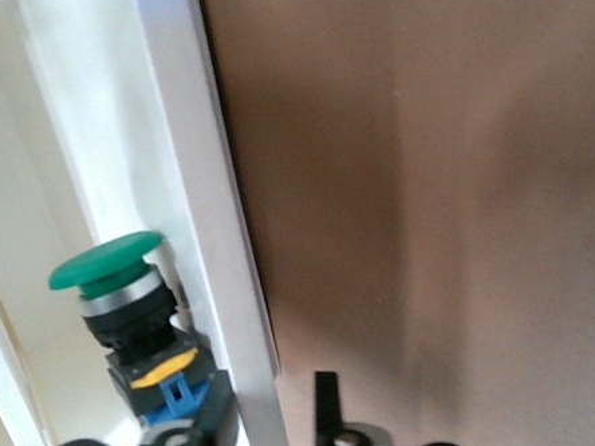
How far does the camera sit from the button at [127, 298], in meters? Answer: 0.200
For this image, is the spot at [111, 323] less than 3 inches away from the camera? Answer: no
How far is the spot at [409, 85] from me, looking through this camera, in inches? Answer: 6.8
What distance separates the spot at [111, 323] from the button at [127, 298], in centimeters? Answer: 1.1
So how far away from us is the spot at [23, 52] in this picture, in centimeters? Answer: 26.8
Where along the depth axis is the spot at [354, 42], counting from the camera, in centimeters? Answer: 18.7
